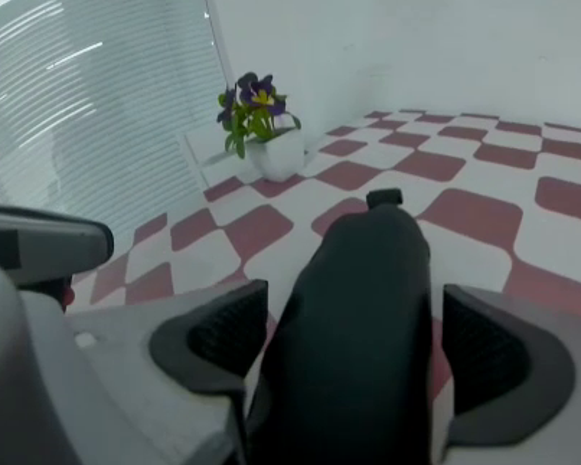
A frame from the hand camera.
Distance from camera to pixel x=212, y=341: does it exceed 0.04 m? Yes
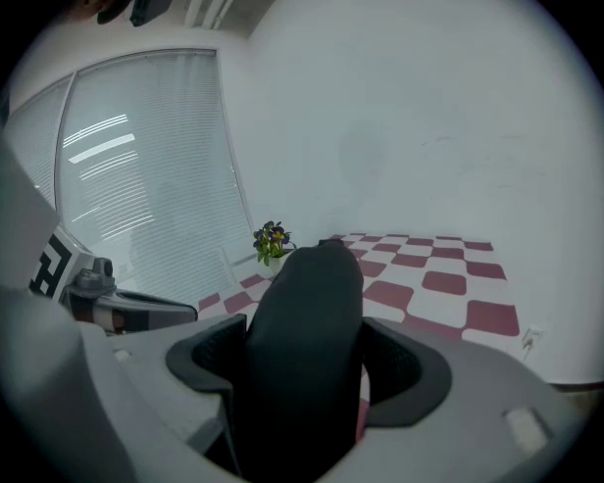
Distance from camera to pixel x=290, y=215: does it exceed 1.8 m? No
